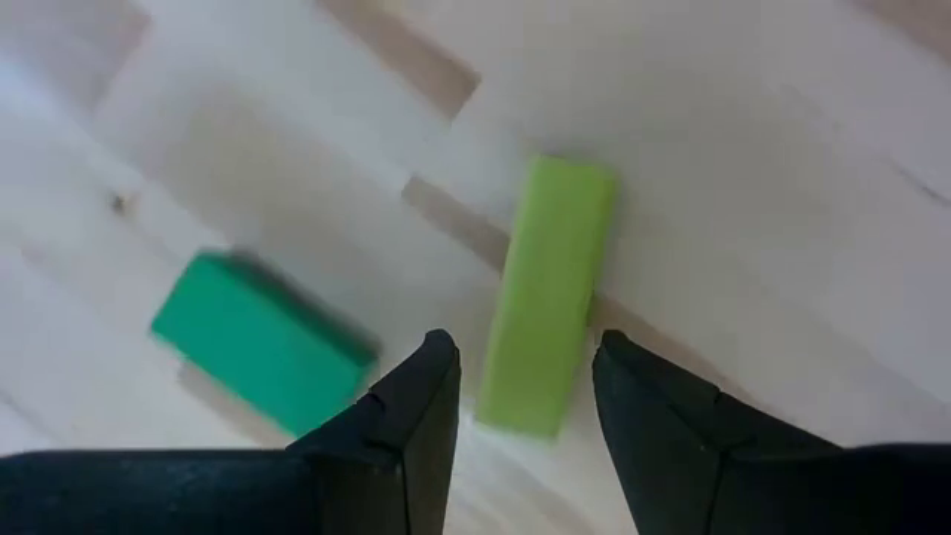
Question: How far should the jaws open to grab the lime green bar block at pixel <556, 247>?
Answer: Somewhere near 24 mm.

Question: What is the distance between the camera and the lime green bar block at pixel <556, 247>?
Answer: Maybe 129 mm.

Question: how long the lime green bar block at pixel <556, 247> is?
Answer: About 74 mm.

